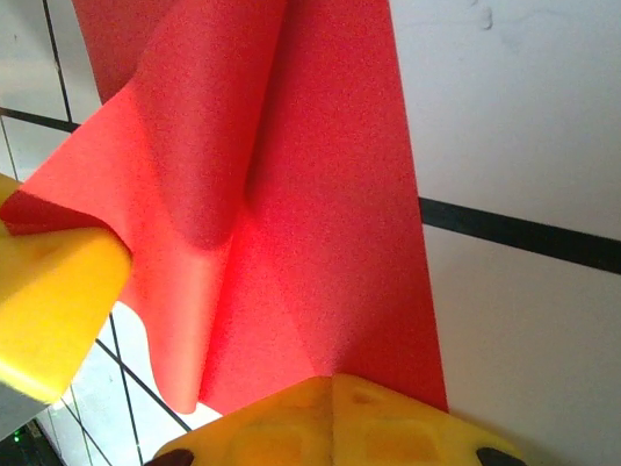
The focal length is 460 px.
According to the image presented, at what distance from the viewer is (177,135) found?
0.082m

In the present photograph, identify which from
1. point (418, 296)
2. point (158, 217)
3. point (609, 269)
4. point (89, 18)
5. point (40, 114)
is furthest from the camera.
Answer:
point (40, 114)

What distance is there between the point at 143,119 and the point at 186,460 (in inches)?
2.47

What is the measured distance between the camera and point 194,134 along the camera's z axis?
0.263 feet

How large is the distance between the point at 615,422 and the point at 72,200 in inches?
4.21

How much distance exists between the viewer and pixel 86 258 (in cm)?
10.5

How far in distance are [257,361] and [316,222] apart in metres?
0.045

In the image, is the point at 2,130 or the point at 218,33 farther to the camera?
the point at 2,130

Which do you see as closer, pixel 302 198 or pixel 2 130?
pixel 302 198

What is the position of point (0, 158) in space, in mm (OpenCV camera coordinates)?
(-172, -41, 256)

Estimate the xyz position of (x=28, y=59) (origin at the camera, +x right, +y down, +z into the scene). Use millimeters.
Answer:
(-108, -66, 176)

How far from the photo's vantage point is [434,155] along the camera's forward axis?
64 mm

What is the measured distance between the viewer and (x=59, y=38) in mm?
149

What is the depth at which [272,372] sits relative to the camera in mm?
108

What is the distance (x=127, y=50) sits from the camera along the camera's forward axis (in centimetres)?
11.8

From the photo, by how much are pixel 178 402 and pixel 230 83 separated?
0.099 m

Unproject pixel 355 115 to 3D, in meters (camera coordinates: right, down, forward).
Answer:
(0.007, -0.018, 0.070)

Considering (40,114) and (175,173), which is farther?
(40,114)

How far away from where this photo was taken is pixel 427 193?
66 millimetres

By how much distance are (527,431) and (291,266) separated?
0.162 feet

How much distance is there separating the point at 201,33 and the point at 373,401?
66 millimetres

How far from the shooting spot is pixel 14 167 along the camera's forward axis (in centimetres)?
24.1

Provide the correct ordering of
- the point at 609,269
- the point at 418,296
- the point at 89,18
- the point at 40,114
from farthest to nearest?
the point at 40,114 → the point at 89,18 → the point at 418,296 → the point at 609,269
